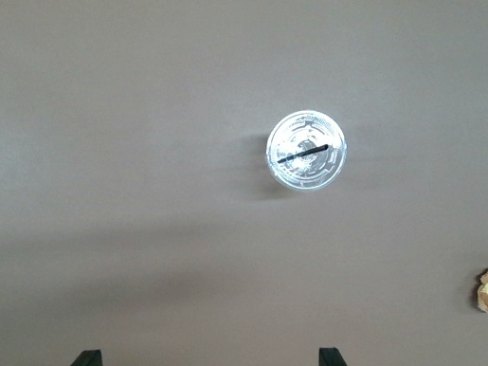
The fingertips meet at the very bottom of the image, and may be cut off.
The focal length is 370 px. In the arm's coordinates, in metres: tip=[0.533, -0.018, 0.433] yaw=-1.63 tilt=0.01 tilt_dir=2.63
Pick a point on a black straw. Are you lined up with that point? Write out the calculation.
Black straw: at (306, 150)
Spot straight below the gripper: (226, 225)
Offset right in the image ~ 0.102 m
Offset up in the image ~ 0.110 m
Image right, in the arm's axes = (cos(yaw), sin(yaw)) = (cos(-1.63), sin(-1.63)) = (-0.059, -0.998)
Image up, in the arm's axes = (-sin(yaw), cos(yaw)) = (0.998, -0.059)
Move = offset right * image right + offset up * image up = 0.102 * (-0.059, -0.998) + 0.110 * (0.998, -0.059) = (0.104, -0.108) m
Target = tip + move = (0.533, -0.018) + (0.104, -0.108) = (0.637, -0.126) m
Distance to move = sqrt(0.104**2 + (-0.108)**2) = 0.150 m
Lined up (within 0.02 m)? 0.150 >= 0.02, so no
